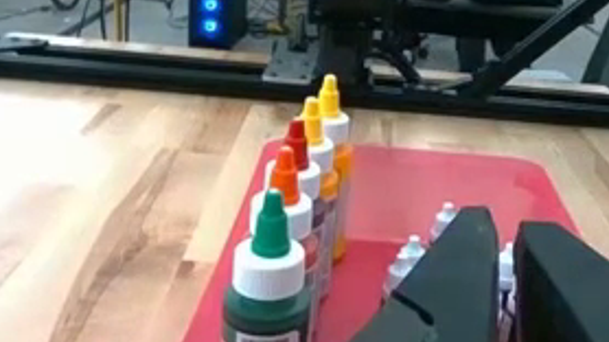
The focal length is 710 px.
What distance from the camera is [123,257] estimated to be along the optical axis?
0.440 meters

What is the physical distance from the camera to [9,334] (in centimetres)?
37.8

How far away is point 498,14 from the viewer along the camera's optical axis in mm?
928

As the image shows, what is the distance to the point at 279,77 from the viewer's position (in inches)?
28.27

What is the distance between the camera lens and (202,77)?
71.0 centimetres

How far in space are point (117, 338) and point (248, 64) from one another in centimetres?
42.0

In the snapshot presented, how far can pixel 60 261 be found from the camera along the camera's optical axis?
434 millimetres

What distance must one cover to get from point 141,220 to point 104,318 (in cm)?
10.0

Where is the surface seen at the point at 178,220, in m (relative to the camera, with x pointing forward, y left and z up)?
(0.483, 0.077, -0.031)

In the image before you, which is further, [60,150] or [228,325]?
[60,150]

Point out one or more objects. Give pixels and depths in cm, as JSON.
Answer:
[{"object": "green bottle", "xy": [268, 299], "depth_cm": 27.9}]

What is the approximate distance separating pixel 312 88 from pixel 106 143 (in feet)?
0.674

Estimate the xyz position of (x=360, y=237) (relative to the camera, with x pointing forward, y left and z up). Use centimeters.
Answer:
(46.5, -3.7, -4.3)

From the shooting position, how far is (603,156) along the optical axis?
2.017 feet

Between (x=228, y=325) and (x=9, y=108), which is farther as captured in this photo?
(x=9, y=108)

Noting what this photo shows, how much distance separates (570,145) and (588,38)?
24.4 cm

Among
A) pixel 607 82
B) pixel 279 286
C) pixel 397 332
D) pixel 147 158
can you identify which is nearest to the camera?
pixel 397 332

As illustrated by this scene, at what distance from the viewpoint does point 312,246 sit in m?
0.329
